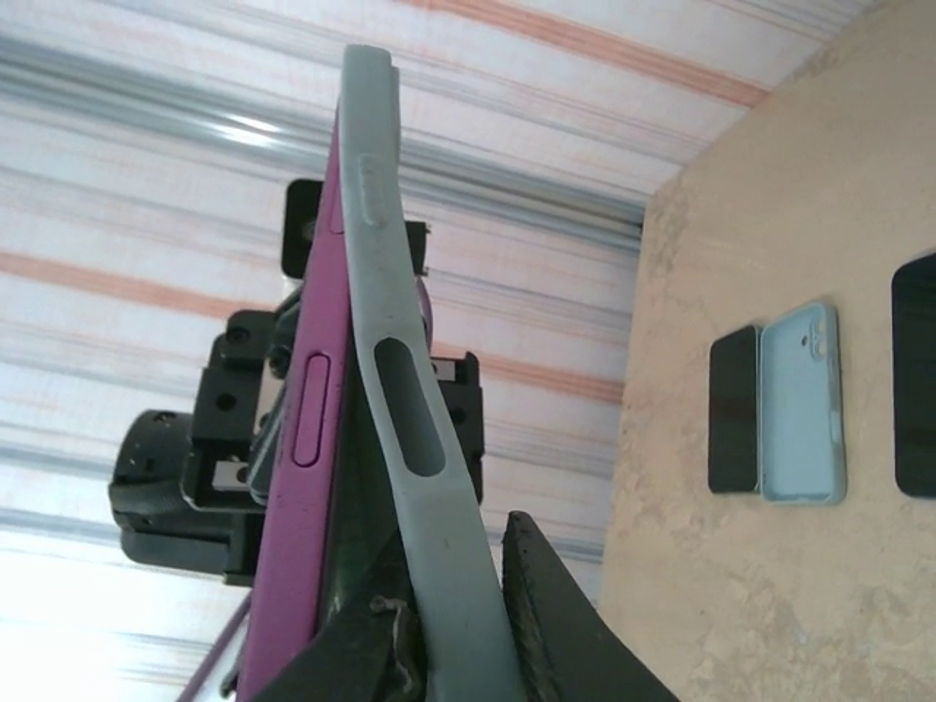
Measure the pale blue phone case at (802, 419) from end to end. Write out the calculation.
True size ≈ 15.2 cm
Opposite edges: (802, 307), (802, 503)
Apparent size = 503 - 307 = 196 px
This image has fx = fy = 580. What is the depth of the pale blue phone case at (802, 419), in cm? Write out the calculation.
Depth = focal length × true size / apparent size = 580 × 15.2 / 196 = 45.0 cm
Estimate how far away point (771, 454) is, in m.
0.456
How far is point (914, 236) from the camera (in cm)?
37.6
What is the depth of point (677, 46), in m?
0.540
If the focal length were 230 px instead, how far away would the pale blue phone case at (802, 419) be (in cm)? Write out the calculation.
Depth = focal length × true size / apparent size = 230 × 15.2 / 196 = 17.8 cm
